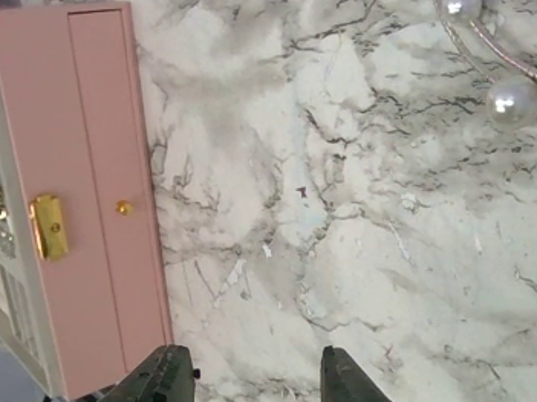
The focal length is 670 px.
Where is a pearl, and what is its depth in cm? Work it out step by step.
Pixel: (514, 100)
Opposite edges: (515, 75), (515, 129)
Size in pixels = 129 - 75 = 54 px
Actual size ≈ 1.5 cm
Depth = focal length · actual size / size in pixels = 670 · 1.5 / 54 = 18.6 cm
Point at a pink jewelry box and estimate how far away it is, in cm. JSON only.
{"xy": [46, 265], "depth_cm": 37.9}
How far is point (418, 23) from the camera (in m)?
0.22
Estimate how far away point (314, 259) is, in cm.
29.9
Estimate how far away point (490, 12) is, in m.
0.20
